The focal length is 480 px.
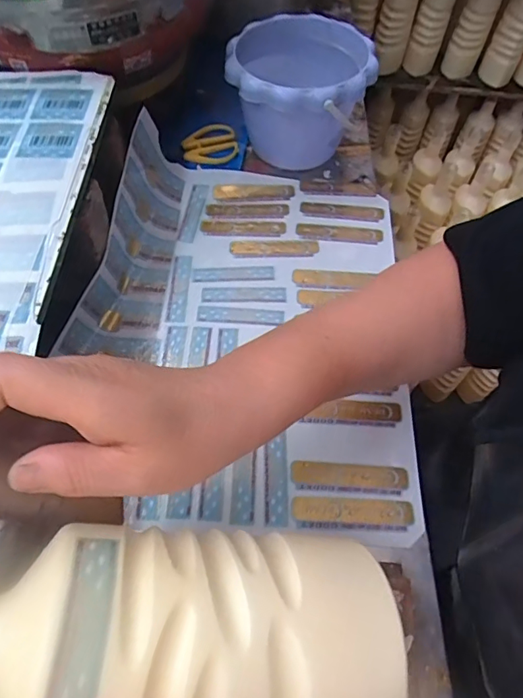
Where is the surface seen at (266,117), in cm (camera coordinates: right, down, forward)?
(0.5, -23.8, 50.0)

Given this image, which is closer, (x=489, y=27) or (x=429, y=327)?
(x=429, y=327)

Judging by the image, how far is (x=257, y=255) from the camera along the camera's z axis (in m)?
0.509

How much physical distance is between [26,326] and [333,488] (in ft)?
0.836

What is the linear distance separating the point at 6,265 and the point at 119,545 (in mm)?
212

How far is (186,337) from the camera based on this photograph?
17.86 inches

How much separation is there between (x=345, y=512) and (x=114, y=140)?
381 millimetres

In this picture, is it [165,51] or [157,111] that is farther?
[157,111]

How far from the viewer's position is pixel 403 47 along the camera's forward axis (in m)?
1.169

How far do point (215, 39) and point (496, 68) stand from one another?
872 millimetres

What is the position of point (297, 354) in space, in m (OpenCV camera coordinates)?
(0.020, 0.003, 0.268)

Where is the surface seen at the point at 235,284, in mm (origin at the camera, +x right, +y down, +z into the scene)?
(-27, -65, 488)

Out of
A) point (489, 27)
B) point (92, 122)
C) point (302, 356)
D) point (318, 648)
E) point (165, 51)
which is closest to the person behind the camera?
point (318, 648)

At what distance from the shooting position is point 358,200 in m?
0.551

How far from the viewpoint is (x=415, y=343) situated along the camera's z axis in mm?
310

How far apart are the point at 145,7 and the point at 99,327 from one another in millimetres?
286

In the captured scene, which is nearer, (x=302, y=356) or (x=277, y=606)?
(x=277, y=606)

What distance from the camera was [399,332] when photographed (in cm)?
30.3

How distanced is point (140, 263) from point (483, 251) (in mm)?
318

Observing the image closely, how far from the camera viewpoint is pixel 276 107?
48.0 cm

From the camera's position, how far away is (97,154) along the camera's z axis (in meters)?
0.399

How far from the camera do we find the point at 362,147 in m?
0.599

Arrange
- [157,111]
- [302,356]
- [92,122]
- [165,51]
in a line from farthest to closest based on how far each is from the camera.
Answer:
[157,111], [165,51], [92,122], [302,356]
